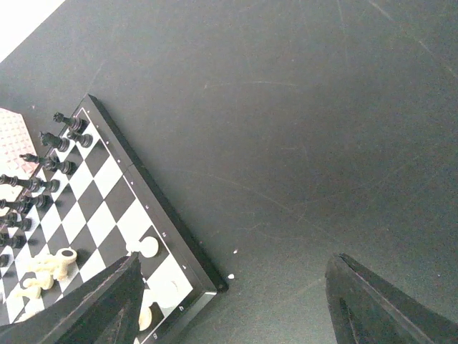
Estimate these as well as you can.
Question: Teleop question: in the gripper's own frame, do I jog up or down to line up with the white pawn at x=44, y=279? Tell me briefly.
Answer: Move the gripper down.

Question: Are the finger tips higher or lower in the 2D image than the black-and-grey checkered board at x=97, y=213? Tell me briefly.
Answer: The finger tips are lower in the 2D image.

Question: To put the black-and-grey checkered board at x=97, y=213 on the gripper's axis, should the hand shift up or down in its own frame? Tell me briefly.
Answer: You'd move down.

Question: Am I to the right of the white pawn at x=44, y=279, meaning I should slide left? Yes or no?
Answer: yes

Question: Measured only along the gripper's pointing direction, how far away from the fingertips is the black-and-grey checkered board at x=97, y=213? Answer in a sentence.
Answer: Along where the gripper points, the separation between its tips and the black-and-grey checkered board is 15.2 centimeters.

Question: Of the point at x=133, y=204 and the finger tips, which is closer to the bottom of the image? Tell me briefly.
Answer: The finger tips are closer to the bottom edge than the point at x=133, y=204.

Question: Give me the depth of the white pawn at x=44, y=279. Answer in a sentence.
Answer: The range from the camera to the white pawn at x=44, y=279 is 27.5 centimeters.

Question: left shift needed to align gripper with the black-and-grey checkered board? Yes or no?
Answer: yes

